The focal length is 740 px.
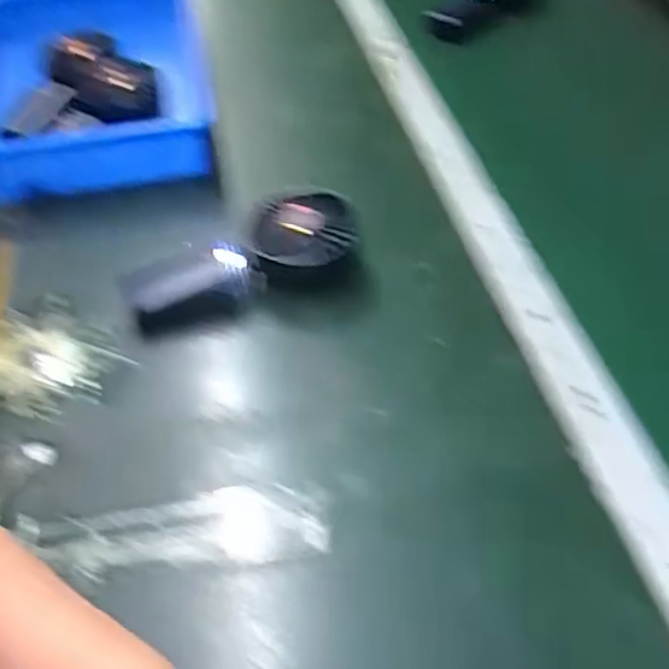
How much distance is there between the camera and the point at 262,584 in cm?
42.6

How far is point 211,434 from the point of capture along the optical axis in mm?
489

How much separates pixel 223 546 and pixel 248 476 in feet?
0.162

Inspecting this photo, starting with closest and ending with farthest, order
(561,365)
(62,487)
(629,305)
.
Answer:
(62,487) → (561,365) → (629,305)

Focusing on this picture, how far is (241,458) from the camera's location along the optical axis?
1.556 feet

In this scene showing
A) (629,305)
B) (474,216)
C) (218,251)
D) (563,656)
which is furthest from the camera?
(629,305)

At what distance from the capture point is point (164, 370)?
533 millimetres

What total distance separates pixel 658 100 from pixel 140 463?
86.2 cm

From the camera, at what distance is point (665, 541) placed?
1.434 ft

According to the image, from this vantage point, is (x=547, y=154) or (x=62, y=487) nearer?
(x=62, y=487)

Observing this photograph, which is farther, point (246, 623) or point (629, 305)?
point (629, 305)

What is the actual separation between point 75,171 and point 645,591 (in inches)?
22.29

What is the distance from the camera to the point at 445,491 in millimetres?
448

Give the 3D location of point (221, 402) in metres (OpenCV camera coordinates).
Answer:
(-0.079, 0.047, 0.516)

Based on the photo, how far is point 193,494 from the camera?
458 millimetres

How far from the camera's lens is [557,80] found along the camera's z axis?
1017 millimetres

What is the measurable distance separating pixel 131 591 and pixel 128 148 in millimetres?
412

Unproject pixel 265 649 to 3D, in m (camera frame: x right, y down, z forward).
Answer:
(-0.039, 0.178, 0.421)

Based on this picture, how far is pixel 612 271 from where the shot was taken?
1.262m

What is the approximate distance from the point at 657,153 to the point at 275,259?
753 mm

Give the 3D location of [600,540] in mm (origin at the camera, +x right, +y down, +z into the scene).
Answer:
(152, 118, 429)

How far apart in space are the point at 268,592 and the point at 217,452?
95 millimetres

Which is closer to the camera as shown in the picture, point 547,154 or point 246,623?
point 246,623
